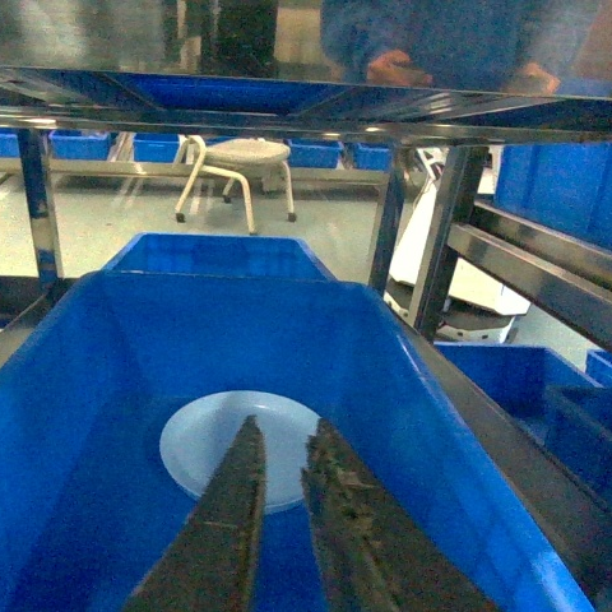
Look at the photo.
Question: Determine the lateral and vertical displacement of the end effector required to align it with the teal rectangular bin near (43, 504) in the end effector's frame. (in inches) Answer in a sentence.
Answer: The alignment correction needed for the teal rectangular bin near (43, 504) in the gripper's frame is 7.1 inches left and 11.5 inches down.

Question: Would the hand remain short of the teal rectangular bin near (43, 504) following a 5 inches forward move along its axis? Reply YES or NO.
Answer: YES.

